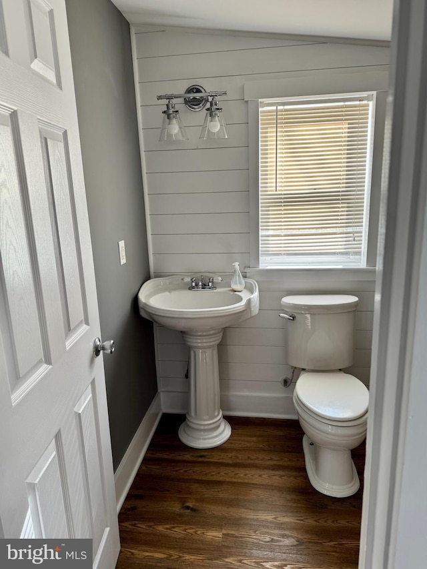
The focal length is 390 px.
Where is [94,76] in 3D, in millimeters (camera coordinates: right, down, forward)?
(-493, -862, 1623)

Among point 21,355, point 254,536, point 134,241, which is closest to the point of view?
point 21,355

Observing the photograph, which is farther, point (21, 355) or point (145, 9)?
point (145, 9)

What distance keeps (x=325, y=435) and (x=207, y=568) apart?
2.35 feet

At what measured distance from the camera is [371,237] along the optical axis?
2170 mm

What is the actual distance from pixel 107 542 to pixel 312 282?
1.58 m

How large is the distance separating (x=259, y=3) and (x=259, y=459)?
2159 millimetres

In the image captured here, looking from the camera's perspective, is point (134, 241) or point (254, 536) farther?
point (134, 241)

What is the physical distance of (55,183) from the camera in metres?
1.04

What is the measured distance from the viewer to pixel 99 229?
1.65 metres

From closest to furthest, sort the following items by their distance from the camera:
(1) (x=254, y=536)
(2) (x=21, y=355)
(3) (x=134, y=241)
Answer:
1. (2) (x=21, y=355)
2. (1) (x=254, y=536)
3. (3) (x=134, y=241)

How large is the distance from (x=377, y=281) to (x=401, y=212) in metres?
0.12

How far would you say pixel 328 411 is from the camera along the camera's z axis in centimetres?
176

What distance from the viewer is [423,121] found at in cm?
45

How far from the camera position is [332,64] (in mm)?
1997

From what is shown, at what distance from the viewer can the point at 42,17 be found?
981 millimetres

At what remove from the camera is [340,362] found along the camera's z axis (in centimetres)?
215

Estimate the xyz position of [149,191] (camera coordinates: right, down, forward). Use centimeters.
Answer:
(-37, -54, 227)

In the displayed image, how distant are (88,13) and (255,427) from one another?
7.40 feet

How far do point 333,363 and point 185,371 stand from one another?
92cm

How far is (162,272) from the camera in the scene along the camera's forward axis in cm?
238

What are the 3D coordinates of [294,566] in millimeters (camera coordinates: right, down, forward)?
(315, 1098, 1524)

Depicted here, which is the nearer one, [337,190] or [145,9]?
[145,9]
